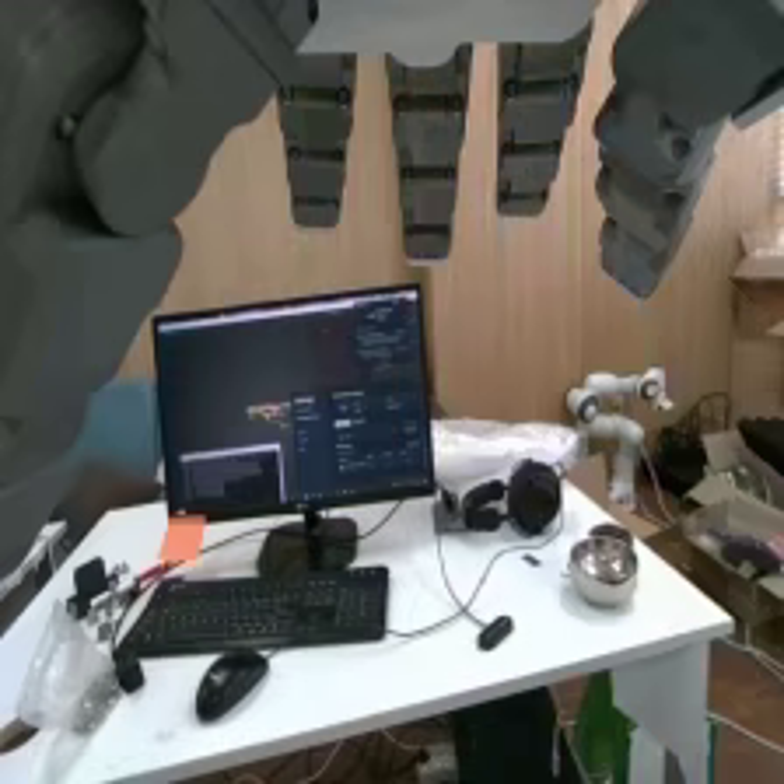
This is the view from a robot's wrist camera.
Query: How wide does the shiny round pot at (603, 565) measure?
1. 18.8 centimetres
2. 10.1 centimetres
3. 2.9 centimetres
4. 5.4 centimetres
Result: 2. 10.1 centimetres
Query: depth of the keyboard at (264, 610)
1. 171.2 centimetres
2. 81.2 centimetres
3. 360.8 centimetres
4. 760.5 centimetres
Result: 2. 81.2 centimetres
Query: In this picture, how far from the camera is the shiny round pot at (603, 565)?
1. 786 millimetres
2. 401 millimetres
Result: 1. 786 millimetres
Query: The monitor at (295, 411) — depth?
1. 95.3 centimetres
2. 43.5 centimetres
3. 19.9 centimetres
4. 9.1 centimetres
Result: 1. 95.3 centimetres
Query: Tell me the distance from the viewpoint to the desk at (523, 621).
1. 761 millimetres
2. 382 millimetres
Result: 1. 761 millimetres
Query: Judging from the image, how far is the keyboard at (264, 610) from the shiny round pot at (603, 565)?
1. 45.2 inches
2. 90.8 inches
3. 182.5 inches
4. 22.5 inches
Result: 4. 22.5 inches
